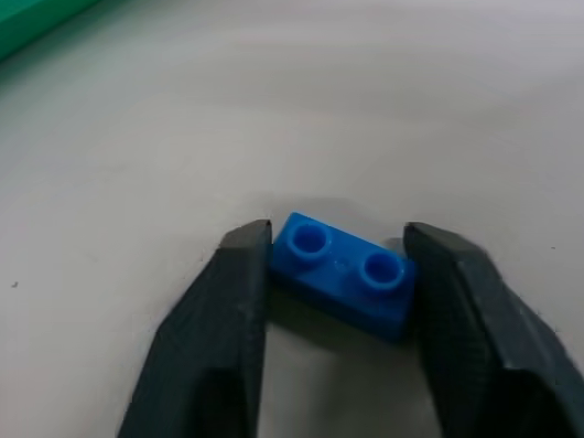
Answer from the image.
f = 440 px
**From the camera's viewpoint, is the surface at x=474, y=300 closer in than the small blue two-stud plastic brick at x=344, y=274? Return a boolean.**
true

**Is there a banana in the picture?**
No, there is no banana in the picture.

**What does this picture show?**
A small blue plastic brick with two round studs sits between two dark gripper fingers over a pale surface, with part of something green in the top left corner.

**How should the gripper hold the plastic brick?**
Gently, by its two opposite ends.

